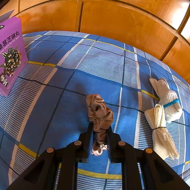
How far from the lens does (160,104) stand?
5.69 inches

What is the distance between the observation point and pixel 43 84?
141 millimetres

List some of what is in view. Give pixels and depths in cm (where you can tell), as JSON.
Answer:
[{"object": "cream rolled cloth", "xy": [158, 127], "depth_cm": 10.9}, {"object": "blue plaid cloth", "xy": [66, 76], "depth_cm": 15.9}, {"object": "purple snack box", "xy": [3, 57]}, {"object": "blue band", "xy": [171, 103]}]

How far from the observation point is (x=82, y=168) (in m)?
0.084

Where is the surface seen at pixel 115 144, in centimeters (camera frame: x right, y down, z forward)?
(1.9, 4.7, 7.4)

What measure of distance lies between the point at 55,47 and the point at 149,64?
280mm

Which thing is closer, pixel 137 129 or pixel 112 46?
pixel 137 129

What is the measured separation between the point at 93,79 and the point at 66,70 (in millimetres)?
58

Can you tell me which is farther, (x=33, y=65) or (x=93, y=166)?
(x=33, y=65)

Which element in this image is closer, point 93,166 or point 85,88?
point 93,166

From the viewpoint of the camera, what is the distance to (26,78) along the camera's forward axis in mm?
143

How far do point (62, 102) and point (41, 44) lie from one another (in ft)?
0.745

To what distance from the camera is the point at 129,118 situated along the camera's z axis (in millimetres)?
134

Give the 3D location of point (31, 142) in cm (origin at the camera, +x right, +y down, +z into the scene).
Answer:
(-9.1, 6.4, 8.9)

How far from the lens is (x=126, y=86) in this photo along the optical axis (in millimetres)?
168

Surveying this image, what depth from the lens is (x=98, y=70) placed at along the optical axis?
0.179m

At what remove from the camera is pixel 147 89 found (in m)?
0.176

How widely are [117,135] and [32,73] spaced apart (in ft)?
0.630
